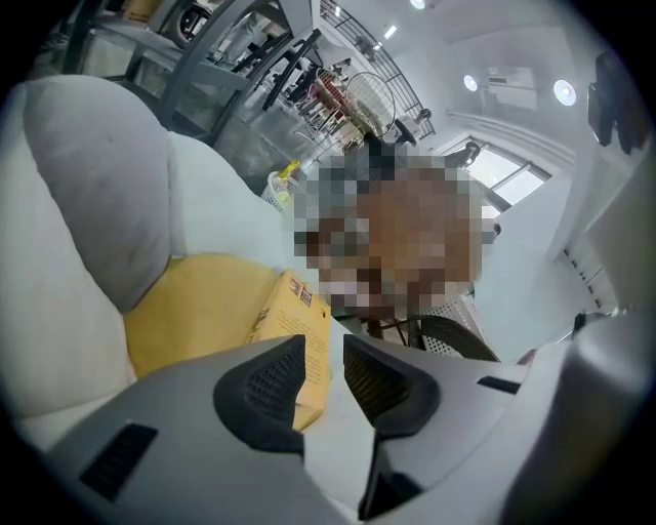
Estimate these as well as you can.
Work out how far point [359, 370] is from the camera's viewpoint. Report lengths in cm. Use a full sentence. Point [359, 370] lies at roughly 9 cm from the camera.
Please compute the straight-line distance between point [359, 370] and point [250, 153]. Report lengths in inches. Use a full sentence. The actual distance between point [359, 370] and point [250, 153] is close to 32 in.
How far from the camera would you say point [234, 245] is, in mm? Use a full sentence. In camera coordinates, point [234, 245] has a depth of 293 mm.
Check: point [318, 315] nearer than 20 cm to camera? Nope.
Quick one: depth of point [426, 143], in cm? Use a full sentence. Point [426, 143] lies at roughly 449 cm from the camera.
